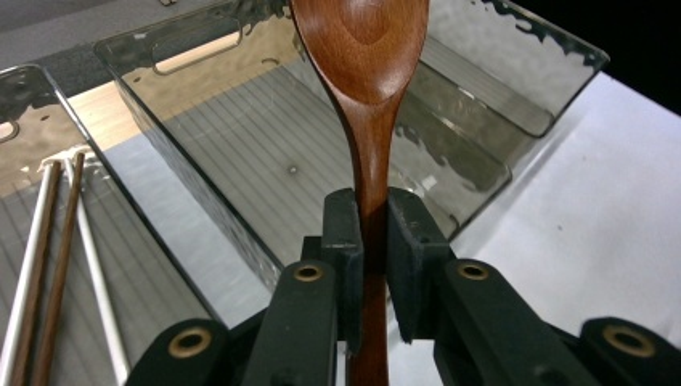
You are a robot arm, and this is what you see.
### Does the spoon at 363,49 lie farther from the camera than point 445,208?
no

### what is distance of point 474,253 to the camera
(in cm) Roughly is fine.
28 cm

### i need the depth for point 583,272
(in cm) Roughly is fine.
28 cm

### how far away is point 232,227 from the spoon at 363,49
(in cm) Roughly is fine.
16 cm

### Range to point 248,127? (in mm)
311 mm

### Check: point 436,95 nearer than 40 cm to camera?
yes

